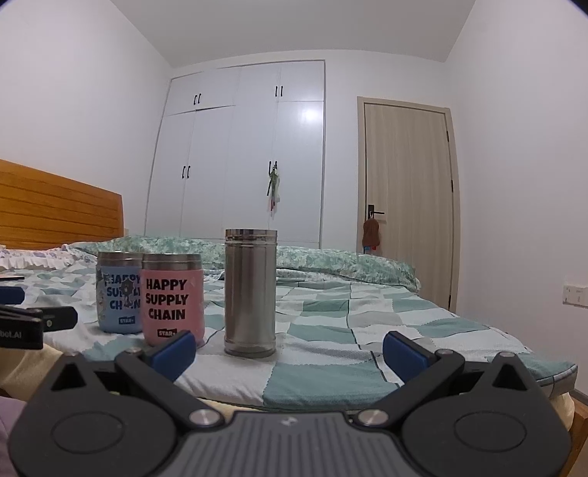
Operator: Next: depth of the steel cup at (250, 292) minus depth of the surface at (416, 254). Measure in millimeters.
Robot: -1958 millimeters.
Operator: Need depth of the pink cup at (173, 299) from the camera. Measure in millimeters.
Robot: 296 millimeters.
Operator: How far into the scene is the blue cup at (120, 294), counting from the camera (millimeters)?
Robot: 325 millimeters.
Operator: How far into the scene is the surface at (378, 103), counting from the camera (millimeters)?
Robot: 2416 millimeters.
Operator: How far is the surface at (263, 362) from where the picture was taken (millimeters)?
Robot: 270 millimeters.
